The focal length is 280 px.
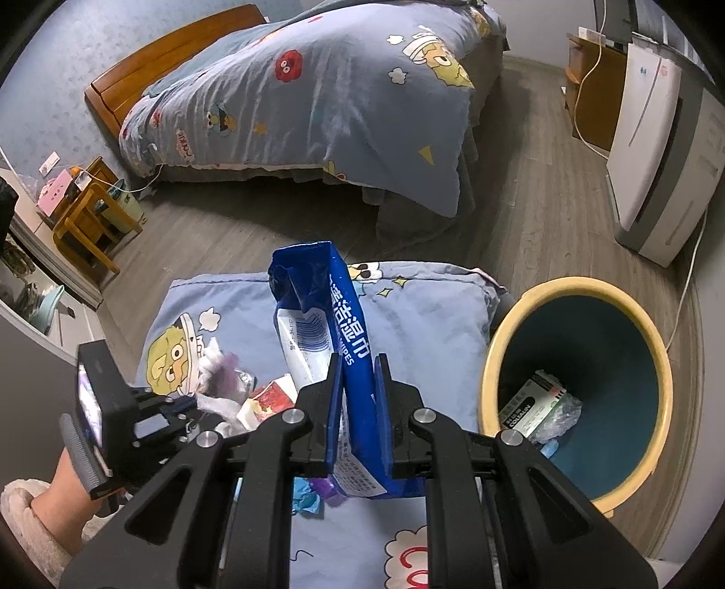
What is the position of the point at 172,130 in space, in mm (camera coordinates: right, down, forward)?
(-716, -641, 749)

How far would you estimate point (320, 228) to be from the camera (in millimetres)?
761

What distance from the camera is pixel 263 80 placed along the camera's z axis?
44.8 cm

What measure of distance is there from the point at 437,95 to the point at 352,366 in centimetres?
39.9

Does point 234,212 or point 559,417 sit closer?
point 559,417

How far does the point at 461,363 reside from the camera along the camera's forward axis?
26.2 cm

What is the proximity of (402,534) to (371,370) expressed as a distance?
8.06 inches

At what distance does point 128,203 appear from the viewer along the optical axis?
1118 millimetres

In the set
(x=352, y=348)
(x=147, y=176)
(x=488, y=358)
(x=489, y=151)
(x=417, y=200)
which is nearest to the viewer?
(x=352, y=348)

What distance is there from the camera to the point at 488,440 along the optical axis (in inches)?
2.73

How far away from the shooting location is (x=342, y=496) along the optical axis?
221 mm

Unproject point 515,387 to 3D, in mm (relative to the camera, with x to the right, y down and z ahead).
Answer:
(259, 149, 392)

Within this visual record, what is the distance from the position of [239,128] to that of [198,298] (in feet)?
1.588

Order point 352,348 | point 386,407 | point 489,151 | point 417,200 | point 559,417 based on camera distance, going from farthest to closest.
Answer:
point 489,151 > point 417,200 > point 559,417 > point 352,348 > point 386,407

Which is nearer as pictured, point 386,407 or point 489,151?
point 386,407

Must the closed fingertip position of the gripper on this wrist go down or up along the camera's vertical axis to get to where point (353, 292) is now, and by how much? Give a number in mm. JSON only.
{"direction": "up", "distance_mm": 38}

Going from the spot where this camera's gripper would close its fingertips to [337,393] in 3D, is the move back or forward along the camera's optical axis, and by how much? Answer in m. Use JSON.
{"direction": "back", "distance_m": 0.037}

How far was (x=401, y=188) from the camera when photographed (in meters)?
0.483

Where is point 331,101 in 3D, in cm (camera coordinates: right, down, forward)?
(-5.1, -35.5, 41.5)

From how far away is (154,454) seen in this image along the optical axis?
0.168 metres

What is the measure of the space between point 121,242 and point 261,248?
1222mm

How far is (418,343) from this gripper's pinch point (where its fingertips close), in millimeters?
166

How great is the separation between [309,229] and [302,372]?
2.223 feet

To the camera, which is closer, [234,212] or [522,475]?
[522,475]

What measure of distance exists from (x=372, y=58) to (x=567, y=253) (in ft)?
2.003

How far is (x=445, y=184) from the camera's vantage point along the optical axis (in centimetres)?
43.1

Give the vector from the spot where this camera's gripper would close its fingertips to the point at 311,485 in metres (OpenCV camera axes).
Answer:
(-0.046, 0.140, 0.085)
